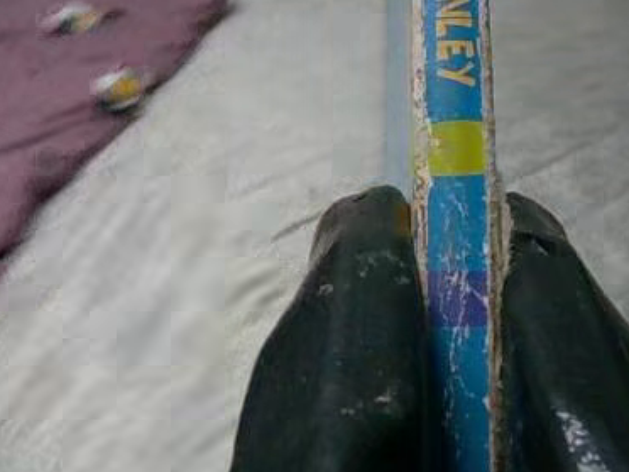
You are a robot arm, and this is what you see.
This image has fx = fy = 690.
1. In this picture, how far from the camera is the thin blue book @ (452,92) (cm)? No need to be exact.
8 cm
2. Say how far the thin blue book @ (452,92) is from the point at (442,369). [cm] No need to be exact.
3 cm
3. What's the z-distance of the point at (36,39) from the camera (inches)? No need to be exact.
46 in
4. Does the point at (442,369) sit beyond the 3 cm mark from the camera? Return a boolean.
true
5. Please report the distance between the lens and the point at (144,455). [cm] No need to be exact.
53 cm
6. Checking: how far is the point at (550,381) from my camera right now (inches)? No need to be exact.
2 in
